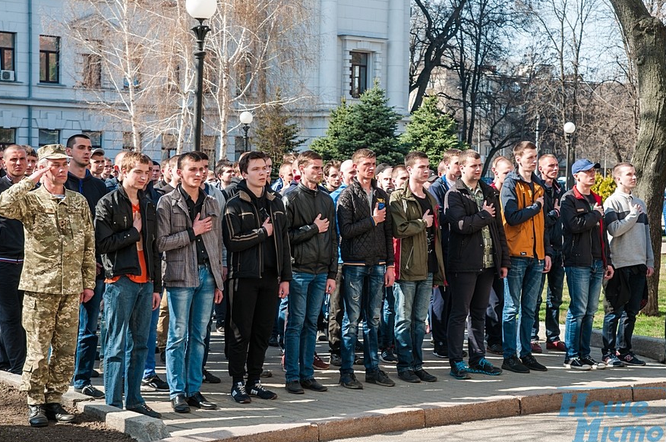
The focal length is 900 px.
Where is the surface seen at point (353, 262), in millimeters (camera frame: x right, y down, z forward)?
(213, 430, 9344)

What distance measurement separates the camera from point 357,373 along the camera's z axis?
10.2m

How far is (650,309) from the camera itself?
14278 millimetres

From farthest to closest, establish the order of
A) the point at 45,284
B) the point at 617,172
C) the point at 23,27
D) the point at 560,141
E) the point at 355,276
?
the point at 560,141, the point at 23,27, the point at 617,172, the point at 355,276, the point at 45,284

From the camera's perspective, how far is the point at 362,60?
2053 inches

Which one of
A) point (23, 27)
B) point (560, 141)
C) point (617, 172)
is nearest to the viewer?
point (617, 172)

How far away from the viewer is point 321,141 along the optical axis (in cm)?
3888

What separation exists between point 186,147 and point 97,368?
3108 centimetres

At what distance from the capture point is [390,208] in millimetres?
9658

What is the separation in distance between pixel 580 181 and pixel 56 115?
36.2 m

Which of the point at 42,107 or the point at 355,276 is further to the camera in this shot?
the point at 42,107

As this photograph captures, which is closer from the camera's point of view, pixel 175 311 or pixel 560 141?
pixel 175 311

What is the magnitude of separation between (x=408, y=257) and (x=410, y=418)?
2052mm

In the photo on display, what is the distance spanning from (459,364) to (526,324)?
3.68 feet

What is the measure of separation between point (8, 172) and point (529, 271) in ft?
19.6

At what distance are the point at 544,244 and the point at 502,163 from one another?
1.12 meters

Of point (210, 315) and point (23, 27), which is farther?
point (23, 27)

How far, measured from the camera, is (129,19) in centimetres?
3452

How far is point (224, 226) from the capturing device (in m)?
8.54

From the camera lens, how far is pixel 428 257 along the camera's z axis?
9831mm

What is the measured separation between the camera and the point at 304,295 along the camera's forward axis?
29.6 feet

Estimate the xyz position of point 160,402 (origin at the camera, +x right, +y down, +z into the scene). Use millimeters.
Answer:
(-1606, 1694, 8367)

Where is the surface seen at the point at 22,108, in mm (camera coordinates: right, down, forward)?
(-14541, -5279, 42060)
